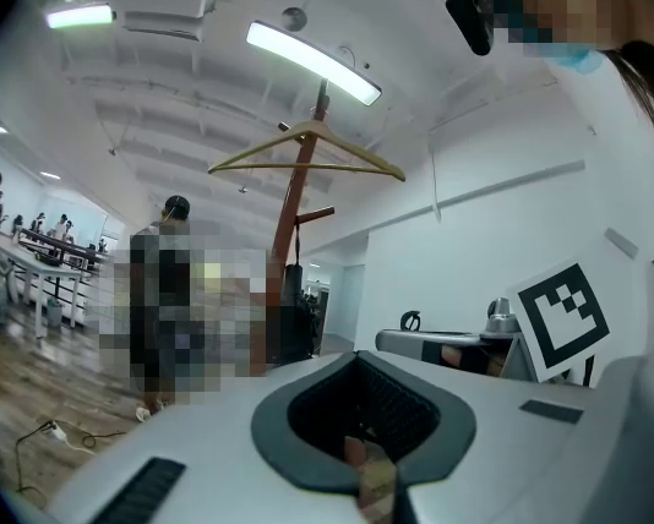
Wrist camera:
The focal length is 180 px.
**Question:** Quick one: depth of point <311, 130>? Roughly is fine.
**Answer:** Its depth is about 0.39 metres.

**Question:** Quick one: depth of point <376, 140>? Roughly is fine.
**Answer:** Its depth is about 2.16 metres.

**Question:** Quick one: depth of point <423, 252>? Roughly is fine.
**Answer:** Its depth is about 1.58 metres.

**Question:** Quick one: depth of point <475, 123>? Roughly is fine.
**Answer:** Its depth is about 1.21 metres.

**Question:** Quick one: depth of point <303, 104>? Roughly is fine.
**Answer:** Its depth is about 1.97 metres.

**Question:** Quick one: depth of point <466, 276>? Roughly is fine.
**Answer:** Its depth is about 1.17 metres.

